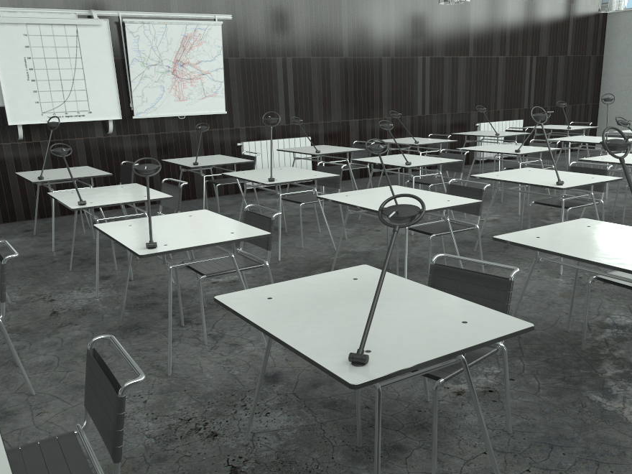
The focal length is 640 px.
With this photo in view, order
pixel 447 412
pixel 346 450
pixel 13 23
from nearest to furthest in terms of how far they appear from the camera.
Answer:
pixel 346 450 < pixel 447 412 < pixel 13 23

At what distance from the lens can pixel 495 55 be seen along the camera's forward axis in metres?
10.7

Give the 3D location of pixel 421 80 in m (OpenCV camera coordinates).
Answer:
(1.65, -2.45, 9.96)

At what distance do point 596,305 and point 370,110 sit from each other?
613cm

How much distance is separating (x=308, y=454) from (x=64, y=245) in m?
4.33

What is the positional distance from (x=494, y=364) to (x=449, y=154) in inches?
150

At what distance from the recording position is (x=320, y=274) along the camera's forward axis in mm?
2569

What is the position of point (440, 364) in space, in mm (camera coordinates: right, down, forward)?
(392, 401, 1986)

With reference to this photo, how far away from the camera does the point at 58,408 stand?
294 centimetres

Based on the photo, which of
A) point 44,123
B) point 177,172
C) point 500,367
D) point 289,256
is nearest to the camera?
point 500,367

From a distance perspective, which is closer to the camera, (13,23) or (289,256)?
(289,256)

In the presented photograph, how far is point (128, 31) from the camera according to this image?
7.39 meters

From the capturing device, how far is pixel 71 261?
5.15 metres

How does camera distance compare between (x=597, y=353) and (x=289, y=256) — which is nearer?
(x=597, y=353)

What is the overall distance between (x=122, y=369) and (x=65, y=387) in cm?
29

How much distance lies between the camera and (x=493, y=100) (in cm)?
1086

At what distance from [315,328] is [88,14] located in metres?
6.49

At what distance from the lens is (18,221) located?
23.9 ft

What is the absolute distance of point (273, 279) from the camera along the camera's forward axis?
4752 mm

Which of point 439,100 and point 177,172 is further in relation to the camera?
point 439,100

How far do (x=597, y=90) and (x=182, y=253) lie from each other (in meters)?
9.85

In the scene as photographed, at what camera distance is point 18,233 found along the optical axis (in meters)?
6.66

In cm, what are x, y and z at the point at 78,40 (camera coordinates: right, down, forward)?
(-259, -215, 707)
